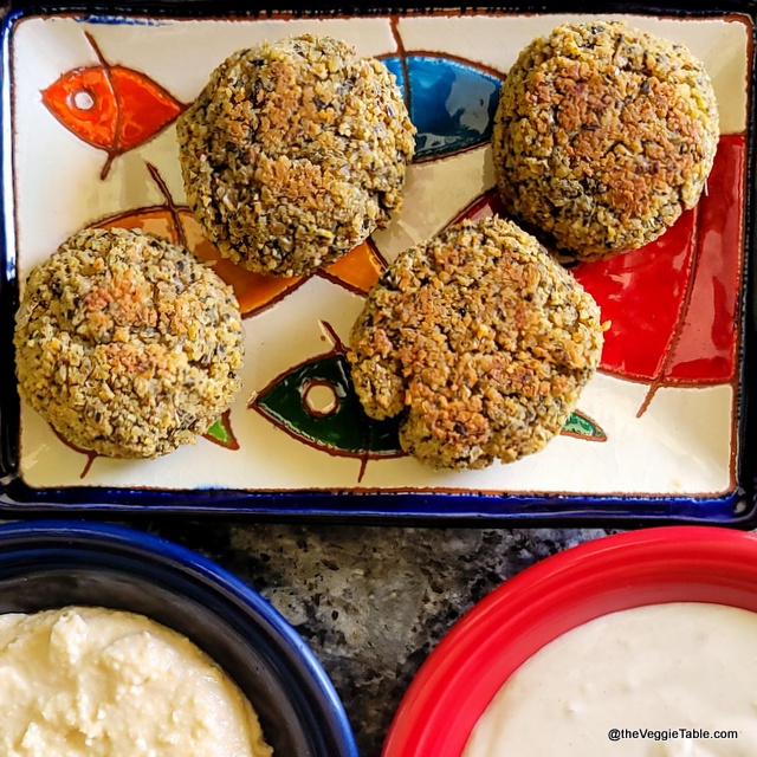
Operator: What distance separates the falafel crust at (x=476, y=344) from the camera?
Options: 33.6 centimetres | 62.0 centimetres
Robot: 33.6 centimetres
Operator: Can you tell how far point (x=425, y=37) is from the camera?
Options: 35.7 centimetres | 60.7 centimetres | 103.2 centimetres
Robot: 35.7 centimetres
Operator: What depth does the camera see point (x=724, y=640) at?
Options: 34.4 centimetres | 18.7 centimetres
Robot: 34.4 centimetres
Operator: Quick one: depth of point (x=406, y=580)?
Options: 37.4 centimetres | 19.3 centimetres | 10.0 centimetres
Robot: 37.4 centimetres
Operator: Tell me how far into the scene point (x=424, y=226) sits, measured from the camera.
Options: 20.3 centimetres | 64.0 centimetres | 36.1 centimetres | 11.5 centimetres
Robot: 36.1 centimetres
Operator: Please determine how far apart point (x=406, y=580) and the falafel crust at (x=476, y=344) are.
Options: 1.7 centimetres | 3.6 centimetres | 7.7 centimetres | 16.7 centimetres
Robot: 7.7 centimetres
